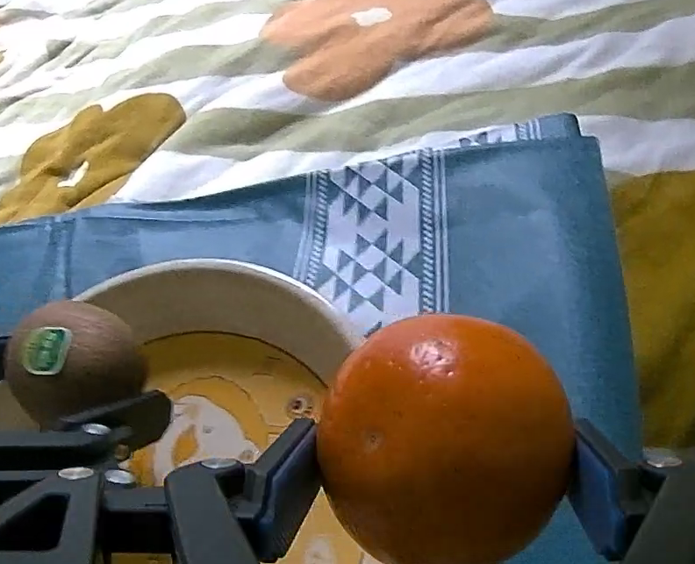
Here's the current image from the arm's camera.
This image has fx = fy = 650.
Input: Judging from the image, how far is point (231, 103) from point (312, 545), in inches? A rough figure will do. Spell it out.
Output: twenty-three inches
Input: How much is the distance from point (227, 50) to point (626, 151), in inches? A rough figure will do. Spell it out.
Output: twenty inches
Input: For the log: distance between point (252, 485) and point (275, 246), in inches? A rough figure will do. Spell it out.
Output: eight inches
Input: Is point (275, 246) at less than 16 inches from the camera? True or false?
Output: true
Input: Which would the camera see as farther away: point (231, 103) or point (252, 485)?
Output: point (231, 103)
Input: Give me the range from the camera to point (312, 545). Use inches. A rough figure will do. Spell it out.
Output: eight inches
